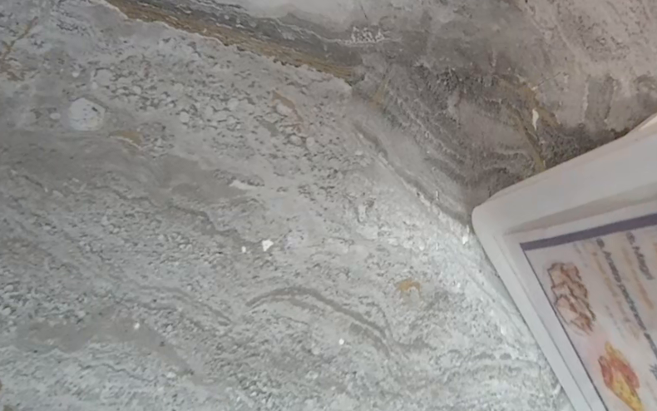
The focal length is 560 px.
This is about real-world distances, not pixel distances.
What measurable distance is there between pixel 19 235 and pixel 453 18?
15.9 centimetres

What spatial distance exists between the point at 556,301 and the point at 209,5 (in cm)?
15.6

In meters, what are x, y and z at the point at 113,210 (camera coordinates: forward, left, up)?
(0.213, 0.065, 0.000)

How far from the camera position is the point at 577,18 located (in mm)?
211

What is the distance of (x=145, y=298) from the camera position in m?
0.212

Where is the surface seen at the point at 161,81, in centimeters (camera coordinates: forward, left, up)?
(21.4, 5.3, 4.1)

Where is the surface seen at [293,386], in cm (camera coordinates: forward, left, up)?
(21.0, 0.9, -5.8)

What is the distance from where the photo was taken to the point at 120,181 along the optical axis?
8.39 inches

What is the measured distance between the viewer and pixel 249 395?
0.210 meters

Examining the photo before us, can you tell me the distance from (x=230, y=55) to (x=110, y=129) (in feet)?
0.144

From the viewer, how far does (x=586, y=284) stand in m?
0.166

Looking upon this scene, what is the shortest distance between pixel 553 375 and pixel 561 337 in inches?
0.97

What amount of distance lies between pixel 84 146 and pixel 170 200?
0.030m

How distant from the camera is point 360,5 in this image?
0.213 metres

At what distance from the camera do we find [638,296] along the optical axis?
14.7 centimetres

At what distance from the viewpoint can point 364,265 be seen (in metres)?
0.210

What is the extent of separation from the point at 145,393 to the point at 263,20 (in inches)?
4.85

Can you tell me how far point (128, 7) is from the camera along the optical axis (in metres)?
0.215
